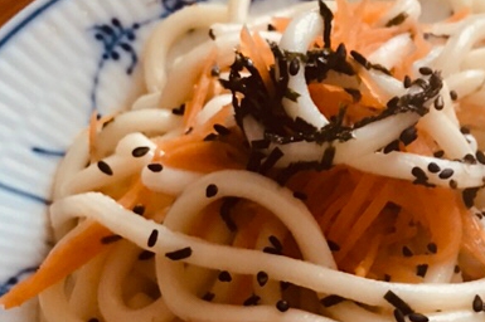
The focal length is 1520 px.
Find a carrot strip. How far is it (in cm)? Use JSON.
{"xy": [67, 255], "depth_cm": 38.5}
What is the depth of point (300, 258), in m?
0.38
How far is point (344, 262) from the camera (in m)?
0.38
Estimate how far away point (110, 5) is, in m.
0.44
